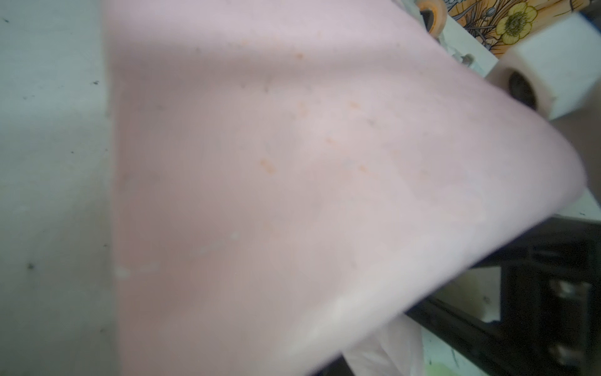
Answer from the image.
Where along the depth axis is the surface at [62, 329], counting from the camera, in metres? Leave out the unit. 0.076
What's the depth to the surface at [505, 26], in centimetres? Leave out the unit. 44.4
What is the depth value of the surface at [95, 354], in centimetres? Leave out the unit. 7.6
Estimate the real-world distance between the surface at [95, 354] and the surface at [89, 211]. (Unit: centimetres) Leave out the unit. 5.4
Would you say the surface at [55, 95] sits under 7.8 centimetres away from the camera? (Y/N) N
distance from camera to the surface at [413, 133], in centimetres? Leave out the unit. 4.8
